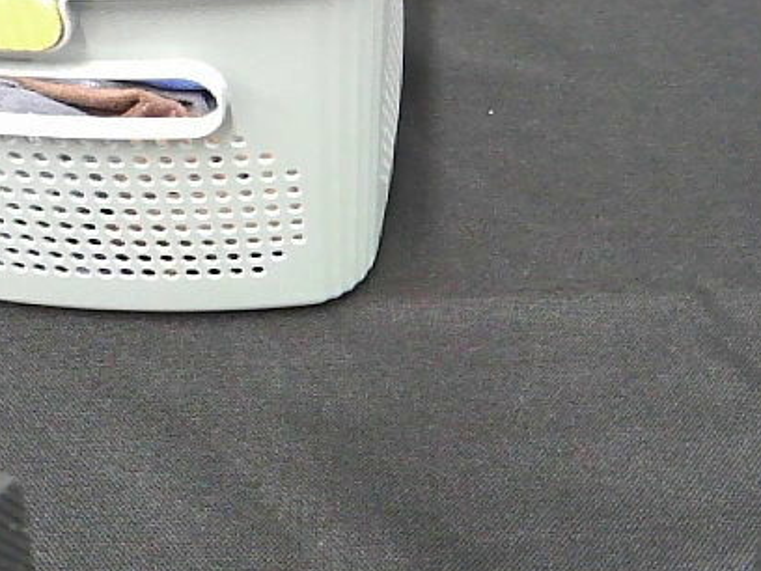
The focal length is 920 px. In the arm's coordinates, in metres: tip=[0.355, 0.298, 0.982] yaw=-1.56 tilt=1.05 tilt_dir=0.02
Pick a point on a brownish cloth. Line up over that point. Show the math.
Brownish cloth: at (84, 96)
Spot straight below the gripper: below the image
Gap right in the image: about -0.159 m
Gap up in the image: about 0.337 m
Image right, in the arm's axes = (cos(yaw), sin(yaw)) = (cos(-1.56), sin(-1.56)) = (0.011, -1.000)
Image up, in the arm's axes = (-sin(yaw), cos(yaw)) = (1.000, 0.011)
Move = gap right * image right + gap up * image up = -0.159 * (0.011, -1.000) + 0.337 * (1.000, 0.011) = (0.335, 0.163) m
New position = tip + move = (0.355, 0.298) + (0.335, 0.163) = (0.690, 0.461) m
Distance to move = sqrt(0.335^2 + 0.163^2) = 0.373 m
Lined up before moving (within 0.02 m)? 0.373 >= 0.02, so no
